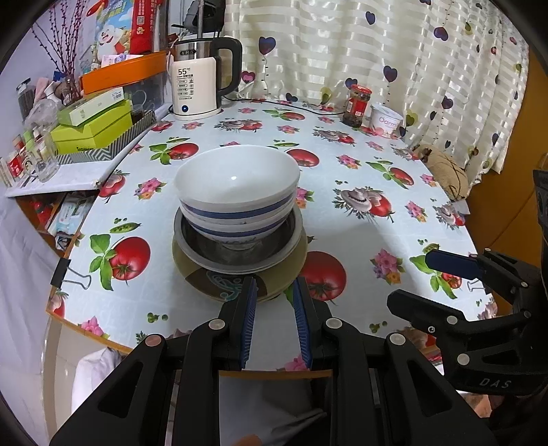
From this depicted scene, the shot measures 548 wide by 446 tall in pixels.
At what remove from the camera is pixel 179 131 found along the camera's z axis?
1.456 ft

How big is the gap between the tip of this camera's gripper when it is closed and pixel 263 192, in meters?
0.093

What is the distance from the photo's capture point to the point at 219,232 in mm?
159

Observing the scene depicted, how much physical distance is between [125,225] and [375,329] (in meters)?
0.363

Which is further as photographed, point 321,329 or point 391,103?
point 391,103

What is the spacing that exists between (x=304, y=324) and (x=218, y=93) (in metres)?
0.608

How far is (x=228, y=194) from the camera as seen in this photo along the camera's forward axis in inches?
7.72

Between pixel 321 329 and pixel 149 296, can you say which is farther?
pixel 149 296

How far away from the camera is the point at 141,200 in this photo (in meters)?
0.292

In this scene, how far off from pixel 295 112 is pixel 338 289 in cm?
56.3

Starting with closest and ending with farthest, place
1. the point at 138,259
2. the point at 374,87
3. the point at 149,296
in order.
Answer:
the point at 149,296 → the point at 138,259 → the point at 374,87

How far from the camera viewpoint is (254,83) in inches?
23.10

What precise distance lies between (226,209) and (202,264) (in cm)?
5.7

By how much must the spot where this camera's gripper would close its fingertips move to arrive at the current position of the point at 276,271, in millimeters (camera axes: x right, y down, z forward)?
(4, 6, 76)

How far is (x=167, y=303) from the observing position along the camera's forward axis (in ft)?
0.664

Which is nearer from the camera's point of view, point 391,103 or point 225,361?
point 225,361

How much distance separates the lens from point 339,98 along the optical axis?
61.6 centimetres

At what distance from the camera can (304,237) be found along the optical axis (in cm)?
23.7

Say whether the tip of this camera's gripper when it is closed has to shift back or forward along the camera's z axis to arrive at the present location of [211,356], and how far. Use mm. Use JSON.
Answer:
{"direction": "back", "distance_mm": 69}

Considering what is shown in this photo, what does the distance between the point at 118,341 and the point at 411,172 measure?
2.163 ft

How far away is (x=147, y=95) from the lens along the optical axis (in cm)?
49.6

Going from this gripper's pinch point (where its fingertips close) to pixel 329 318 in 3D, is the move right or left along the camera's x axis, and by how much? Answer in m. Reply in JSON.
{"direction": "right", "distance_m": 0.024}

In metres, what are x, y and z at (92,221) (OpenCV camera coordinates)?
(-0.299, -0.015, 0.254)

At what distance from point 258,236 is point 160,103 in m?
0.740

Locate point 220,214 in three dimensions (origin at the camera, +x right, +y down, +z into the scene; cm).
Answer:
(-3.7, -1.1, 14.6)

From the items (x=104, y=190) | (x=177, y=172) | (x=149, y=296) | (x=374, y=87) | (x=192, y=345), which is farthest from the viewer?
(x=374, y=87)

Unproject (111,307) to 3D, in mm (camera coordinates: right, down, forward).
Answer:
(-191, 92, 184)
